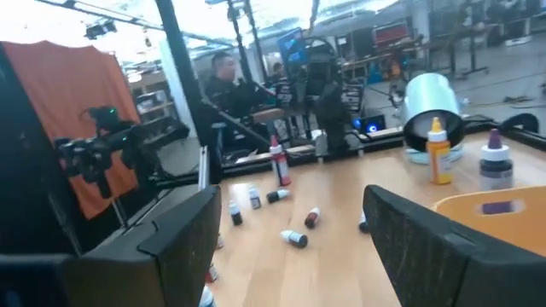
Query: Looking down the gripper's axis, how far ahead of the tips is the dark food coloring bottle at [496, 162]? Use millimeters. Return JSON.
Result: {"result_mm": 239}
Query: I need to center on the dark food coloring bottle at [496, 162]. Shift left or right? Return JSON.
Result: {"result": "right"}
